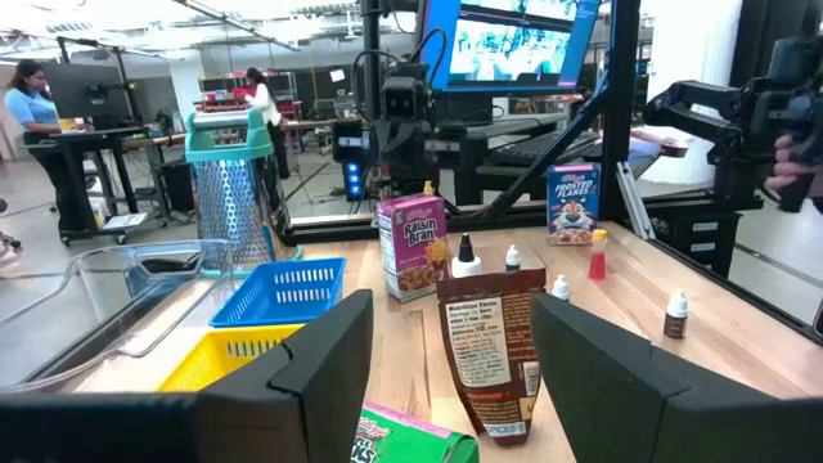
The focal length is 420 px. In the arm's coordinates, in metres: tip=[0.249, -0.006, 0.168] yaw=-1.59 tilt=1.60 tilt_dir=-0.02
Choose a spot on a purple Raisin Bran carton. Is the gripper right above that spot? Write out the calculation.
Purple Raisin Bran carton: pixel (409, 216)
Spot straight below the gripper: below the image
Offset right in the image ≈ -0.024 m
Offset up in the image ≈ 0.417 m
Image right, in the arm's axes = (cos(yaw), sin(yaw)) = (cos(-1.59), sin(-1.59)) = (-0.019, -1.000)
Image up, in the arm's axes = (-sin(yaw), cos(yaw)) = (1.000, -0.019)
Move = offset right × image right + offset up × image up = -0.024 × (-0.019, -1.000) + 0.417 × (1.000, -0.019) = (0.417, 0.016) m
Goal = tip + move = (0.249, -0.006) + (0.417, 0.016) = (0.666, 0.010) m
Distance to move = √(0.417² + 0.016²) = 0.417 m
Lined up (within 0.02 m)? 0.417 ≥ 0.02, so no
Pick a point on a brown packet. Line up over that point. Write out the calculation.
Brown packet: pixel (484, 301)
Spot straight below the gripper: below the image
Offset right in the image ≈ 0.032 m
Offset up in the image ≈ 0.163 m
Image right, in the arm's axes = (cos(yaw), sin(yaw)) = (cos(-1.59), sin(-1.59)) = (-0.019, -1.000)
Image up, in the arm's axes = (-sin(yaw), cos(yaw)) = (1.000, -0.019)
Move = offset right × image right + offset up × image up = 0.032 × (-0.019, -1.000) + 0.163 × (1.000, -0.019) = (0.162, -0.035) m
Goal = tip + move = (0.249, -0.006) + (0.162, -0.035) = (0.411, -0.041) m
Distance to move = √(0.162² + (-0.035)²) = 0.166 m
Already lined up (within 0.02 m)? 0.166 ≥ 0.02, so no
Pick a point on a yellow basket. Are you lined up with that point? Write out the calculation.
Yellow basket: pixel (229, 346)
Spot straight below the gripper: below the image
Offset right in the image ≈ -0.187 m
Offset up in the image ≈ 0.222 m
Image right, in the arm's axes = (cos(yaw), sin(yaw)) = (cos(-1.59), sin(-1.59)) = (-0.019, -1.000)
Image up, in the arm's axes = (-sin(yaw), cos(yaw)) = (1.000, -0.019)
Move = offset right × image right + offset up × image up = -0.187 × (-0.019, -1.000) + 0.222 × (1.000, -0.019) = (0.226, 0.183) m
Goal = tip + move = (0.249, -0.006) + (0.226, 0.183) = (0.475, 0.177) m
Distance to move = √(0.226² + 0.183²) = 0.291 m
Lined up (within 0.02 m)? 0.291 ≥ 0.02, so no
